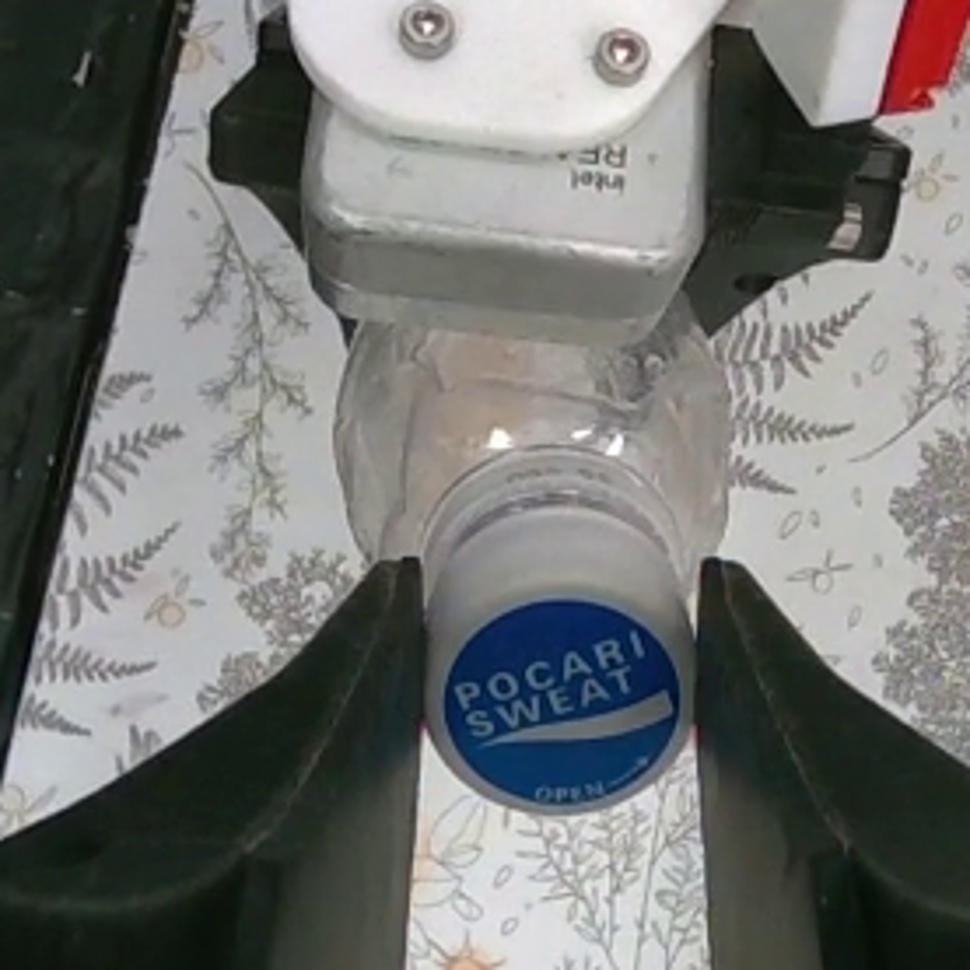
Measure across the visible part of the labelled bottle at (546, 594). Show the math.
Physical span ≈ 5.3 cm
Opposite edges: (527, 346), (563, 810)
Apparent span = √((563 − 527)² + (810 − 346)²) = 465 px
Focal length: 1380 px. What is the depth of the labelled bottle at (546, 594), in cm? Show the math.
Depth = focal length × physical span ÷ apparent span = 1380 × 5.3 ÷ 465 = 15.7 cm
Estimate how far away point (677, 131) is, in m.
0.143
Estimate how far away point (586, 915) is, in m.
0.425
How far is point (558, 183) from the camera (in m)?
0.140
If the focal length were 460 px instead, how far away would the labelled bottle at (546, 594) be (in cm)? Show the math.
Depth = focal length × physical span ÷ apparent span = 460 × 5.3 ÷ 465 = 5.2 cm
